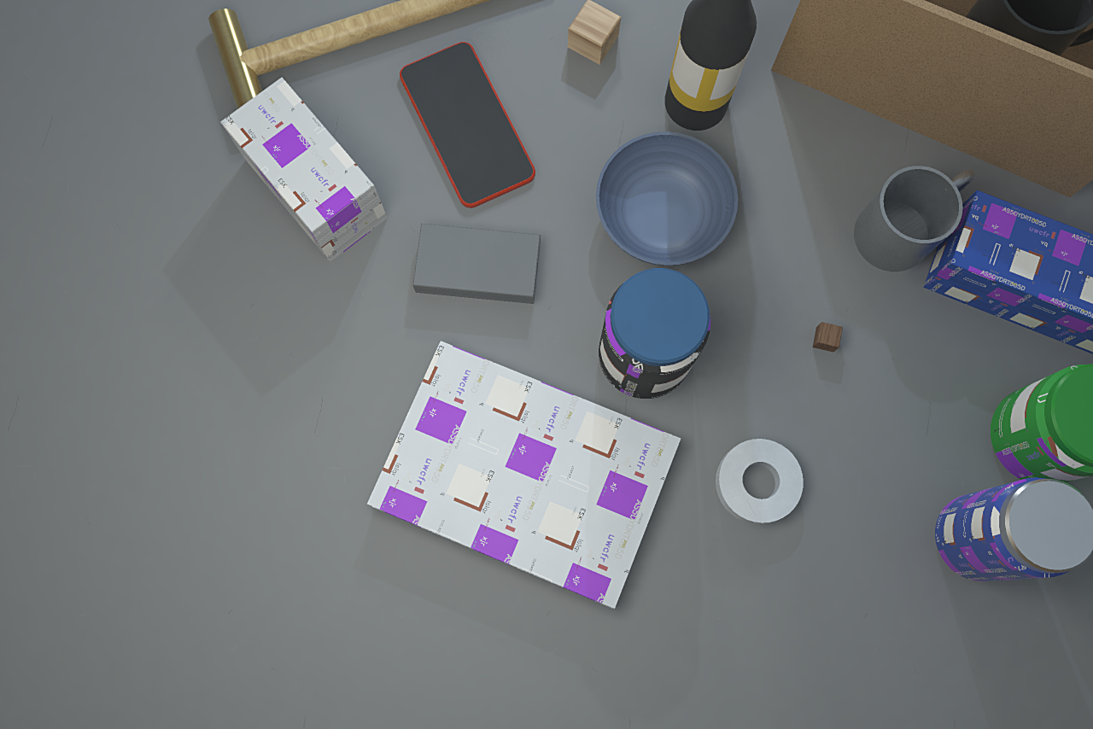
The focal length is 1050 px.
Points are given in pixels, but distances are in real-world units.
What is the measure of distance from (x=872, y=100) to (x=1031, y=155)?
148mm

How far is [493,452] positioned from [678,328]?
197 millimetres

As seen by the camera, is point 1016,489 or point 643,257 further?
point 643,257

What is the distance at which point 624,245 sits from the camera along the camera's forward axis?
37.07 inches

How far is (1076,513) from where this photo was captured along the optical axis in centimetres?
77.0

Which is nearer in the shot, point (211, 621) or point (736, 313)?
point (211, 621)

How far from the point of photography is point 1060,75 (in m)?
0.830

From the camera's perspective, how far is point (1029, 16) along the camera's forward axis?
3.264ft

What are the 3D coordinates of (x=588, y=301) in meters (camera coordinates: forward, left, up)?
(0.952, -0.038, 0.057)

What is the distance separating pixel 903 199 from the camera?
96.2cm

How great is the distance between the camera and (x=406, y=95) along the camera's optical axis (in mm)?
997

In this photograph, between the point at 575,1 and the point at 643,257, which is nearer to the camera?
the point at 643,257

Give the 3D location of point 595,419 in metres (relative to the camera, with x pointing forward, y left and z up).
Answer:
(0.899, -0.042, -0.047)

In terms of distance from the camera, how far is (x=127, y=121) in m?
0.990

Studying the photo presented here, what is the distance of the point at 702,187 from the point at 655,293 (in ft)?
0.640

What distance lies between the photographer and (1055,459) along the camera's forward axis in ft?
2.729

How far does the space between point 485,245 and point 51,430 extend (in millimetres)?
414
